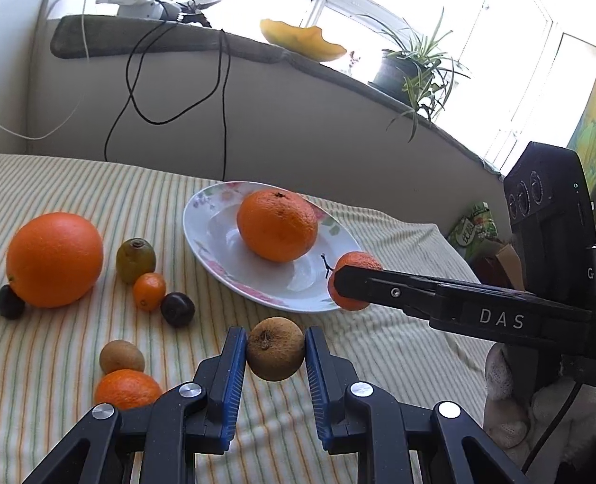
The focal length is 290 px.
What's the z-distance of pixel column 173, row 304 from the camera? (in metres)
0.179m.
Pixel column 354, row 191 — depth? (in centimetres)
68.2cm.
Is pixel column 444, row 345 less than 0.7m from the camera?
Yes.
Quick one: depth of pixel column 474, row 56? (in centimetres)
119.4cm.
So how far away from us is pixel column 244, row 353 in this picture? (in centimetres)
10.8cm.
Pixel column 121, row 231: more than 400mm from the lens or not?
No.
